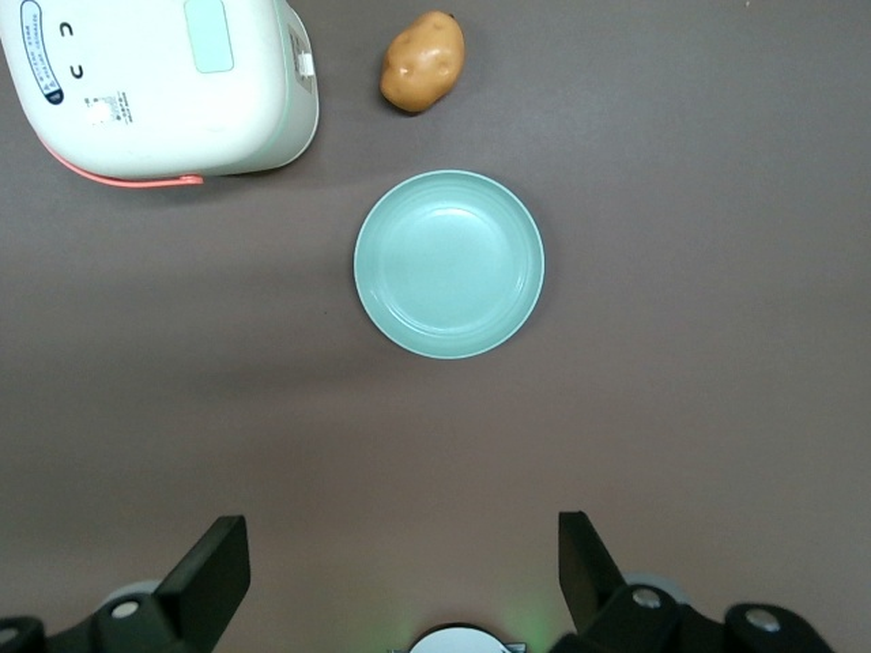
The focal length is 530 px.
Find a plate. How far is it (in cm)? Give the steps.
Location: (449, 265)
Opposite edges: (354, 264), (543, 264)
Size in the image = 543 − 354 = 189 px
Physical size ≈ 19.9 cm
Depth = focal length × physical size ÷ size in the image = 530 × 19.9 ÷ 189 = 55.8 cm
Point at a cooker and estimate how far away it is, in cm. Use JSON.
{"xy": [157, 83], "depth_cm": 35.3}
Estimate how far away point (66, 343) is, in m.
0.591
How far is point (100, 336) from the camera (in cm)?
58.9
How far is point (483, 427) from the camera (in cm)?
61.6
